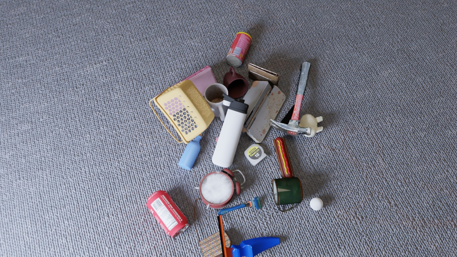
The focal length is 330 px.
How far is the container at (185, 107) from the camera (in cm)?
110.8
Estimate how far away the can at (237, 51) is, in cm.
127.2
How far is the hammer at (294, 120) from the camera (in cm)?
117.5
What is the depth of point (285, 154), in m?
1.080
